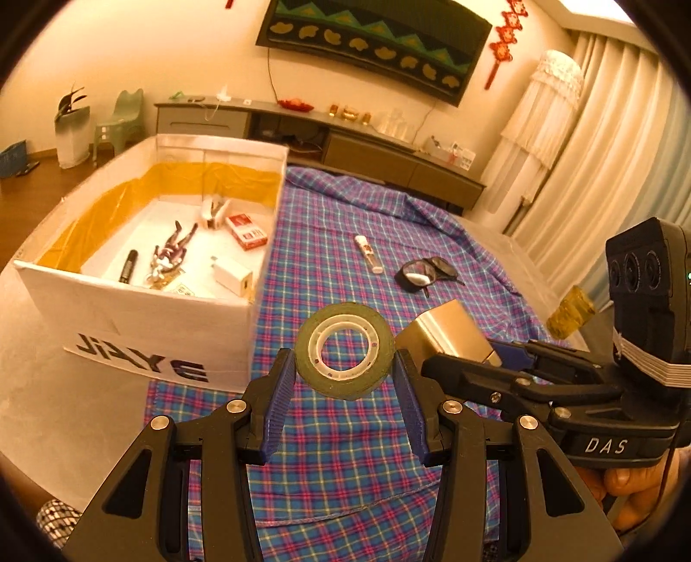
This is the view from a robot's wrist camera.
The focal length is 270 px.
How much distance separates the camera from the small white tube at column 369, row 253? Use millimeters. 409
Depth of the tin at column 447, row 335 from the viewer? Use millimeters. 130
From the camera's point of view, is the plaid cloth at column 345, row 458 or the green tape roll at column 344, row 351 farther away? green tape roll
